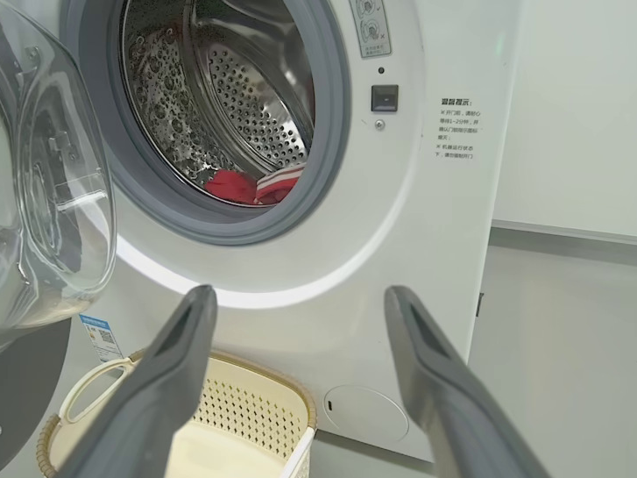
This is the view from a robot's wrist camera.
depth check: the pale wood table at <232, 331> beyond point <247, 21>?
no pale wood table visible
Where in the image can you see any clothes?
<247, 187>
